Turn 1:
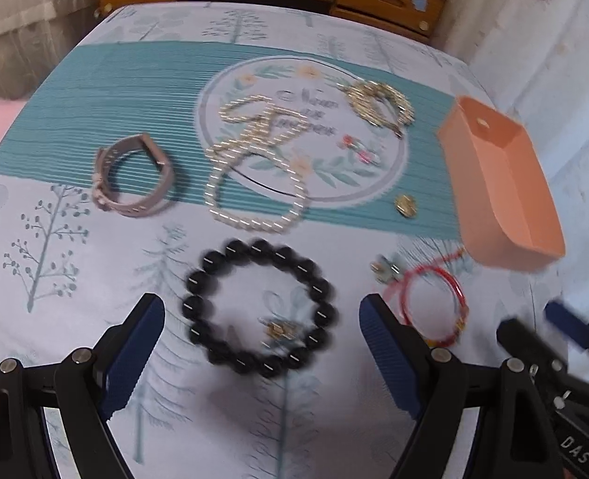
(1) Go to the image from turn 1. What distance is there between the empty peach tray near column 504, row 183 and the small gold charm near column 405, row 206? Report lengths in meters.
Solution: Somewhere around 0.174 m.
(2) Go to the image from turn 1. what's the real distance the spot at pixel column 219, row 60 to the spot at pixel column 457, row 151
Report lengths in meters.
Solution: 0.270 m
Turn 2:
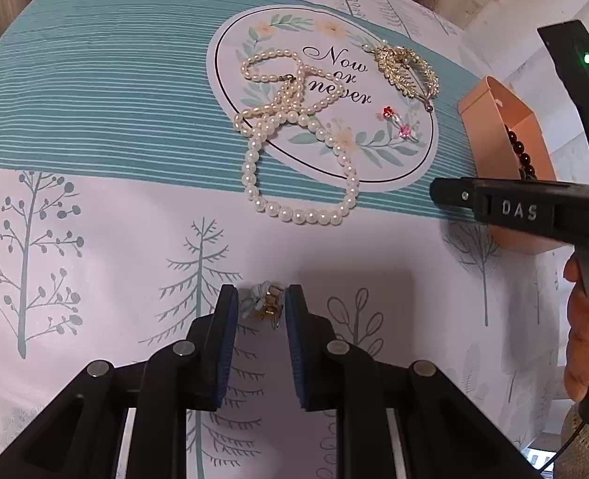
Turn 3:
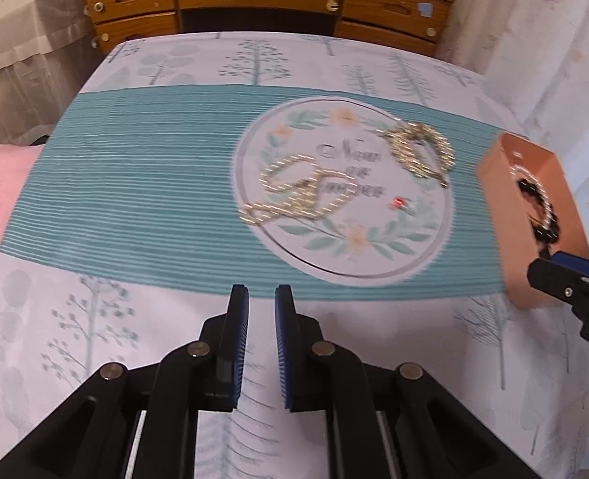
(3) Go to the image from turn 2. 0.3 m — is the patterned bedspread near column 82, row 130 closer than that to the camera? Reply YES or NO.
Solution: YES
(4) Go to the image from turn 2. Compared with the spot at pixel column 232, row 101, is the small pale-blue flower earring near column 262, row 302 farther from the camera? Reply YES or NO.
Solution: NO
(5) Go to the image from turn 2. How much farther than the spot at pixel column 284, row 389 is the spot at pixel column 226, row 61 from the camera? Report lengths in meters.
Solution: Roughly 0.037 m farther from the camera.
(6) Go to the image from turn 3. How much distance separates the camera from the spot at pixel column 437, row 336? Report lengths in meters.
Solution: About 0.187 m from the camera.
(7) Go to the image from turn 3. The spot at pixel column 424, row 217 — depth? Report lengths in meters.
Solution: About 0.230 m.
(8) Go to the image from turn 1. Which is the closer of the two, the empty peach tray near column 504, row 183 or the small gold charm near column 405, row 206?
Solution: The small gold charm is closer.
